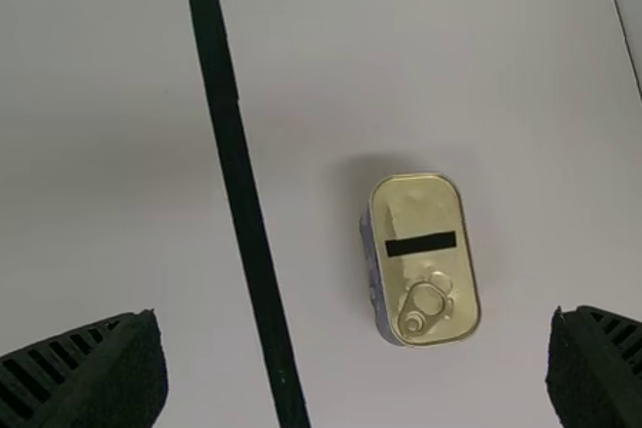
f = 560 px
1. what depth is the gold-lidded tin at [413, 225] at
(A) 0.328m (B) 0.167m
A
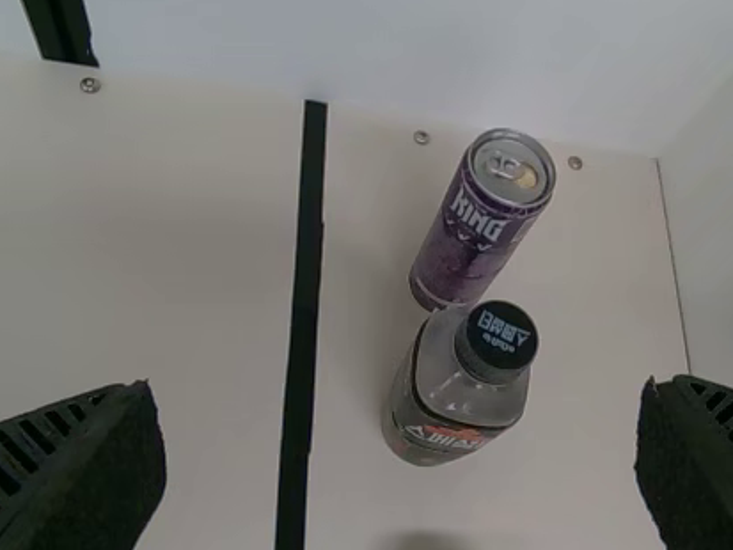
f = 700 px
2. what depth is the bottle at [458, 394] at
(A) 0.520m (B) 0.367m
B
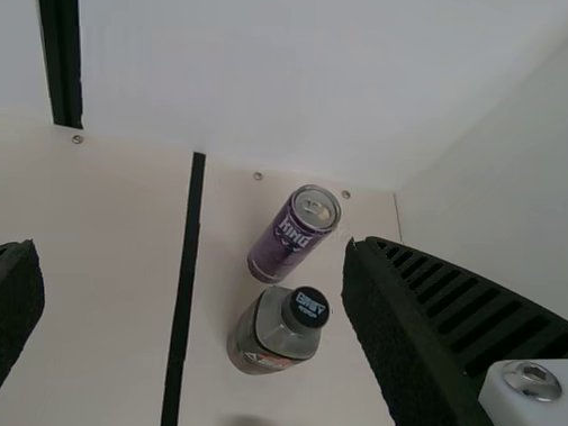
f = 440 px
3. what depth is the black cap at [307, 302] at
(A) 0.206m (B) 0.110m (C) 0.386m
C
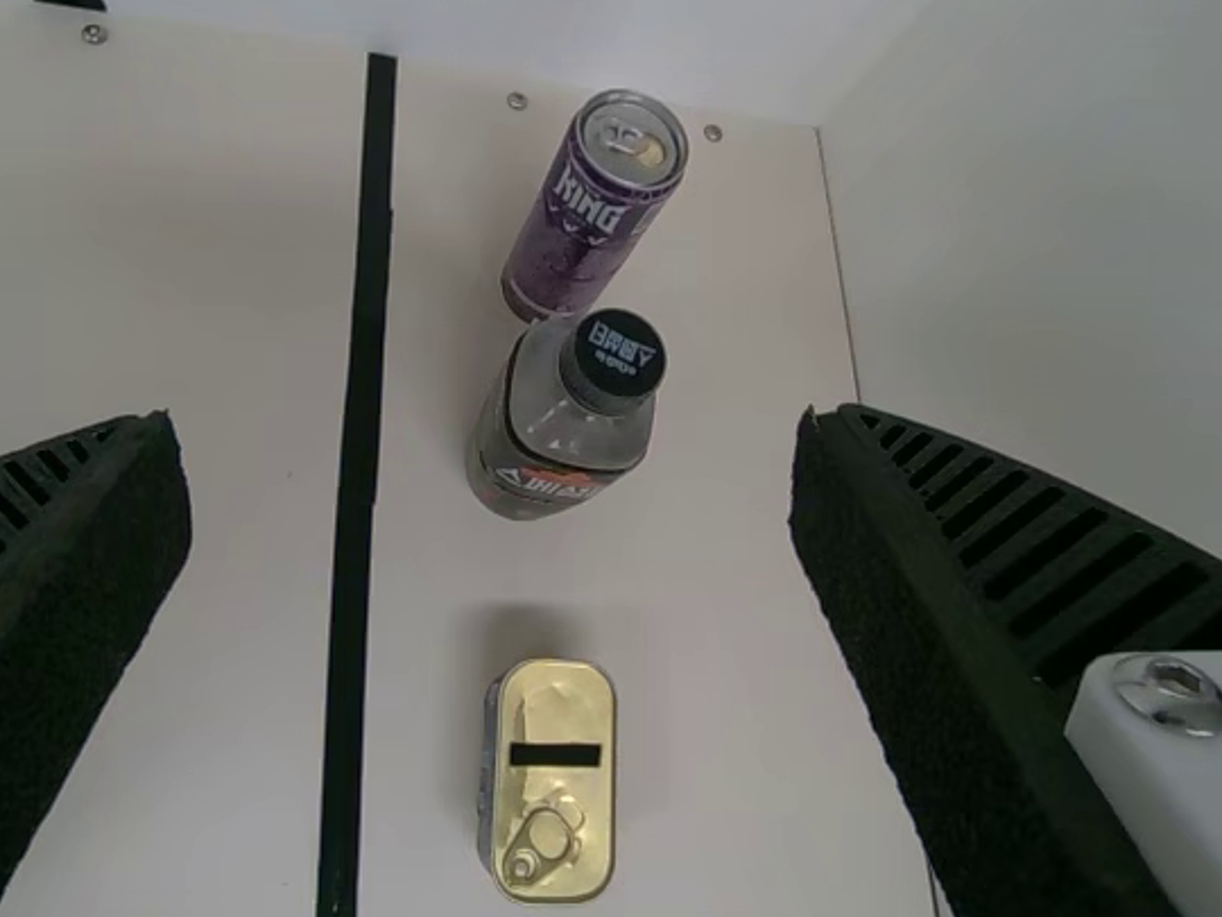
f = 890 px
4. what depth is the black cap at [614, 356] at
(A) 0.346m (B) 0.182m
A
